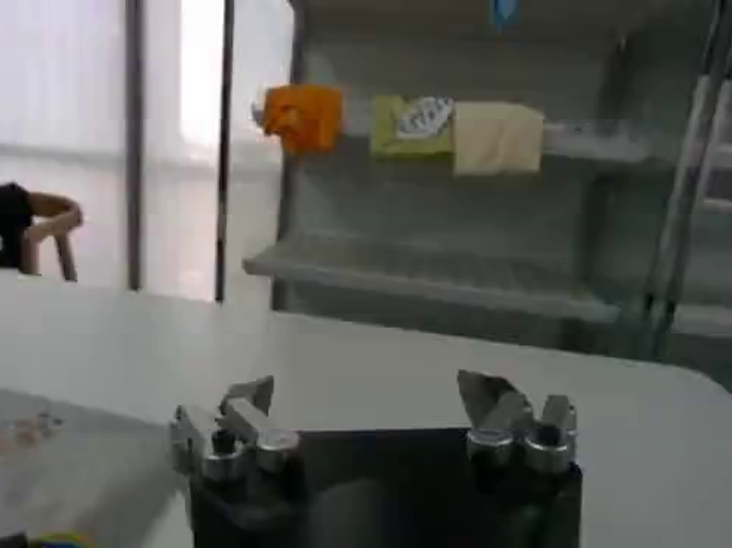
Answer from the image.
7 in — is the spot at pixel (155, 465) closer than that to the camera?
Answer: Nope
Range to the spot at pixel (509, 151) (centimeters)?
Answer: Roughly 110.4 cm.
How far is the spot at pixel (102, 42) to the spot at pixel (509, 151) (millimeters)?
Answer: 1682 mm
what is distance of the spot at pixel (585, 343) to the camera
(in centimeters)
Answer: I'd estimate 148.2 cm.
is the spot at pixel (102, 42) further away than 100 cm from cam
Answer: Yep
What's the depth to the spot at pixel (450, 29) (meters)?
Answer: The spot at pixel (450, 29) sits about 1.417 m away.
